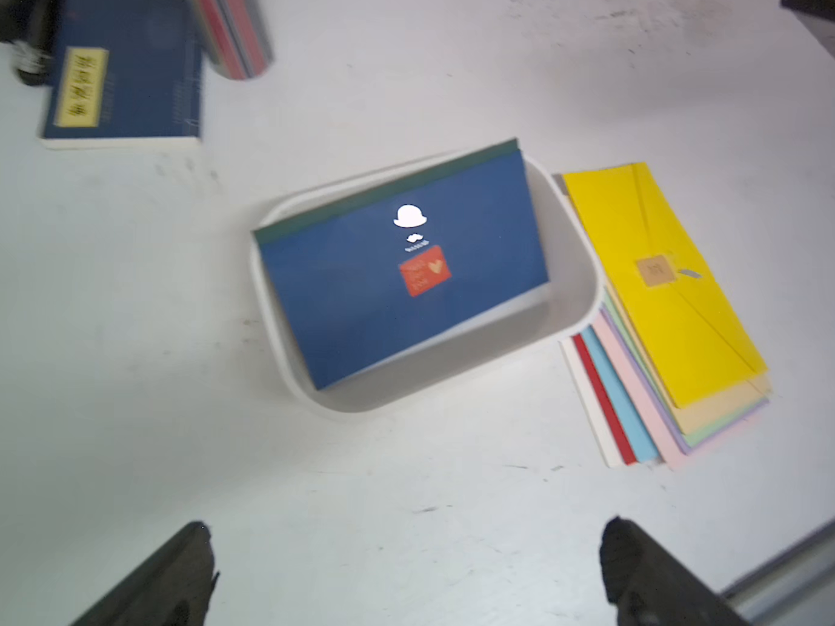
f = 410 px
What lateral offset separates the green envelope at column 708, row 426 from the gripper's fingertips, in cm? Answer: right: 24.6
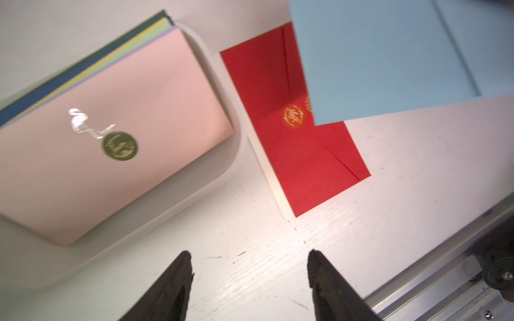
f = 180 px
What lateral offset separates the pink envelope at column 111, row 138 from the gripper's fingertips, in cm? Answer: left: 13.2
